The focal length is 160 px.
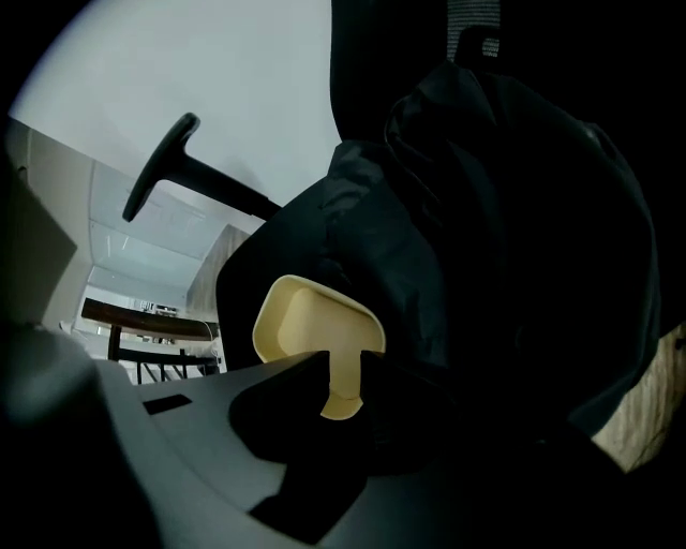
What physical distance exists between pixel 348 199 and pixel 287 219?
174 mm

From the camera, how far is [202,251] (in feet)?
7.92

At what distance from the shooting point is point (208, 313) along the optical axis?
5.870ft

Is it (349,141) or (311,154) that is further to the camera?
(311,154)

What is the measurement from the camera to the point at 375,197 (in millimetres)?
149

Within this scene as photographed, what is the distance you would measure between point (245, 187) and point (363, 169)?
24.7cm

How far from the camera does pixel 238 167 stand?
1.117ft

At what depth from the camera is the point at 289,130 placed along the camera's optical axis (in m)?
0.32

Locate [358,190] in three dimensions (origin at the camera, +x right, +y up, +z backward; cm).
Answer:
(1.9, 9.4, -16.8)

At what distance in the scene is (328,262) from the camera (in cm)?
20.7

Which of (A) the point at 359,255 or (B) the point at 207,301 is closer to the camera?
(A) the point at 359,255

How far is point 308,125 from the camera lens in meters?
0.32

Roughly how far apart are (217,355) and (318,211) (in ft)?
5.33

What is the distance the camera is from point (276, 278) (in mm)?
282

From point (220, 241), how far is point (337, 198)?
2.83m

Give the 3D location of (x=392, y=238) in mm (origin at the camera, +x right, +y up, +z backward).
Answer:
(44, 31, -133)
